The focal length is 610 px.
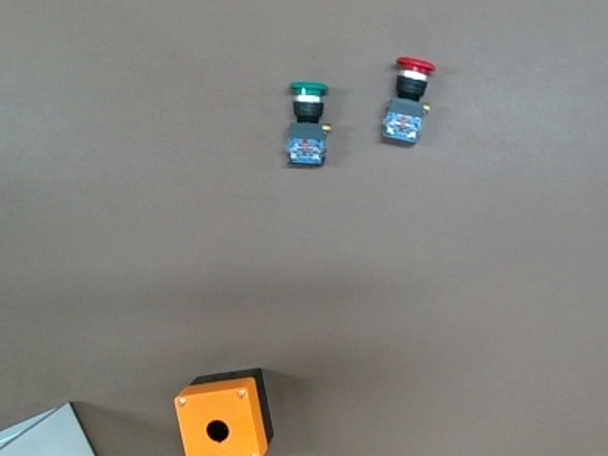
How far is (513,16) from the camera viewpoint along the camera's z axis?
575mm

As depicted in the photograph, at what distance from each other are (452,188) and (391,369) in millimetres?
199

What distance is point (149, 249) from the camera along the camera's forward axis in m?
0.653

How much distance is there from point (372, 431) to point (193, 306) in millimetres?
231

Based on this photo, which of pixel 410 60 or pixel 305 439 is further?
pixel 305 439

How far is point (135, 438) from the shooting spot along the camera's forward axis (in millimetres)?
673

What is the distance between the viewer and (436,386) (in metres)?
0.617

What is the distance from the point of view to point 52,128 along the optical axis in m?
0.658

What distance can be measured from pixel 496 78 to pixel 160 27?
0.338 meters

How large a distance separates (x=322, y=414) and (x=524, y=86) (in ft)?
1.300

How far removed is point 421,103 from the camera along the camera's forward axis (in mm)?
576

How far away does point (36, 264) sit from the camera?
2.210 ft

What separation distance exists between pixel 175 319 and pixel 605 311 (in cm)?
44.7

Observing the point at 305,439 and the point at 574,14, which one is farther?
the point at 305,439

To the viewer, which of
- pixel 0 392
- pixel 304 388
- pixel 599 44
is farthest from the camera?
pixel 0 392

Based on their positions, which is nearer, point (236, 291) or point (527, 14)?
point (527, 14)

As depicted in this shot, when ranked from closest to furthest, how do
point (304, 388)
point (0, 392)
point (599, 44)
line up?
point (599, 44) → point (304, 388) → point (0, 392)

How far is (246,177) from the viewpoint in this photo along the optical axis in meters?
0.631

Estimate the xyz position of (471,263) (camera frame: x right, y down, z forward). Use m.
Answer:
(0.170, 0.036, 0.601)

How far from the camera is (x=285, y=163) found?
0.624 meters

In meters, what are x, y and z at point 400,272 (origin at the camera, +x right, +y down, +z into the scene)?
(0.100, 0.046, 0.614)

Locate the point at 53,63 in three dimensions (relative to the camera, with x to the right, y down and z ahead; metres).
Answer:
(-0.250, -0.166, 0.652)

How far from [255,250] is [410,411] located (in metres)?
0.234
